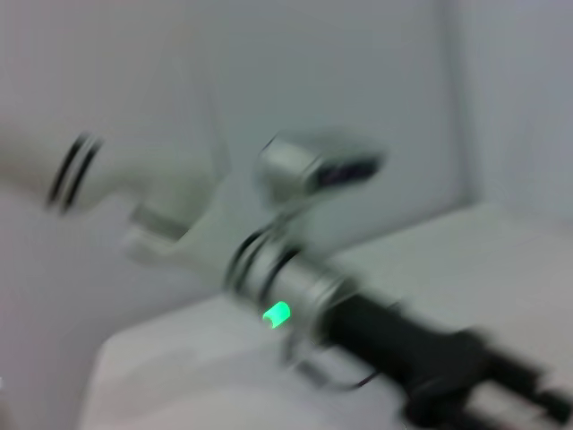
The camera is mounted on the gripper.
the surface at (149, 72) distance to camera: 70 cm
spatial distance the surface at (149, 72) to the surface at (38, 61): 13 cm
the surface at (520, 47) z-depth: 72 cm
lens-to-surface at (149, 103) distance: 71 cm
